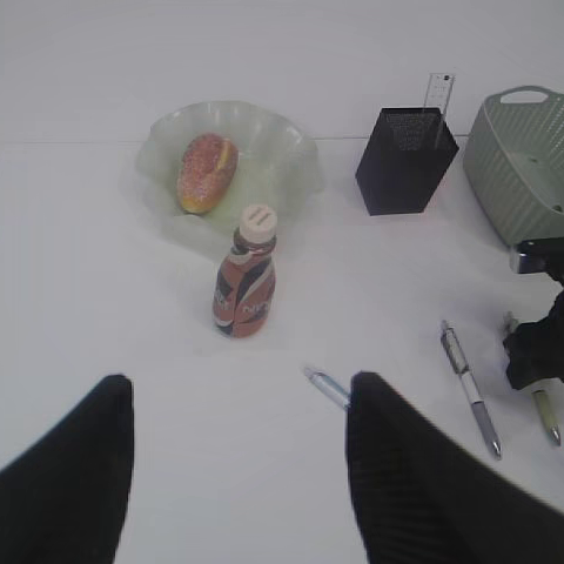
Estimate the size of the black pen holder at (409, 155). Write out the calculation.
True size ~ 13.0 cm
Edges: (385, 214), (428, 108)
Size in pixels = sqrt((428 - 385)**2 + (214 - 108)**2) = 114 px
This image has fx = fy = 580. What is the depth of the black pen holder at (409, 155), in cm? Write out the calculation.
Distance from the camera = focal length * true size / size in pixels = 580 * 13.0 / 114 = 66.1 cm
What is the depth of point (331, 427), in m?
0.552
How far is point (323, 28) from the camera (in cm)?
93.7
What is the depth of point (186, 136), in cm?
71.5
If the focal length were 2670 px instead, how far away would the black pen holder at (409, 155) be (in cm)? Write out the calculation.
Distance from the camera = focal length * true size / size in pixels = 2670 * 13.0 / 114 = 304.5 cm
